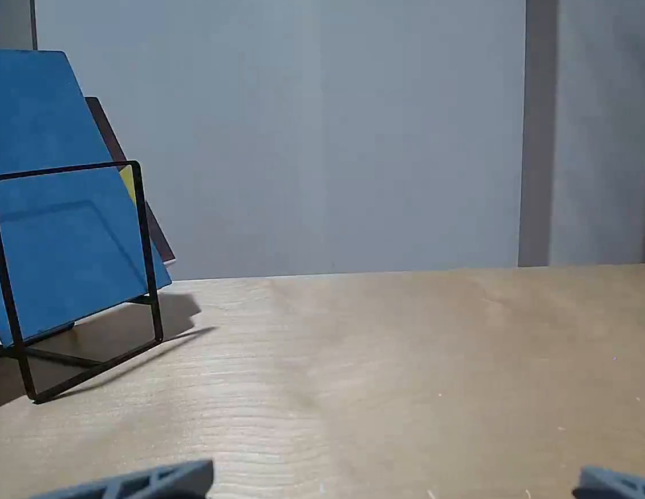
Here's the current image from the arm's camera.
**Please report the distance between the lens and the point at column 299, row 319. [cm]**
Around 48 centimetres

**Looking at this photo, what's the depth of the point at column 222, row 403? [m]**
Around 0.34 metres

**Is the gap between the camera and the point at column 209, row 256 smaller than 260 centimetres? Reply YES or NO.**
YES

